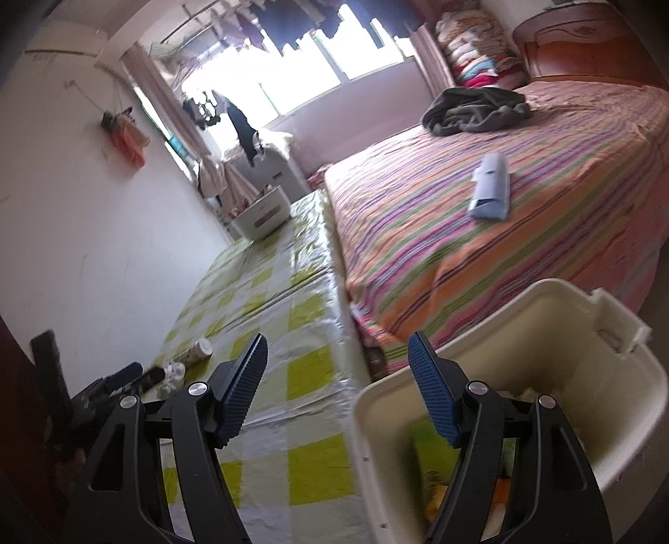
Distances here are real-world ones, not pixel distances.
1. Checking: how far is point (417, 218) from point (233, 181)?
About 167.4 centimeters.
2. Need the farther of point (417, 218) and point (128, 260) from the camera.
Point (128, 260).
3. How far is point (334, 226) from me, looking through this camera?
About 67.4 centimeters.
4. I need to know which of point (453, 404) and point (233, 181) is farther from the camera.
Point (233, 181).
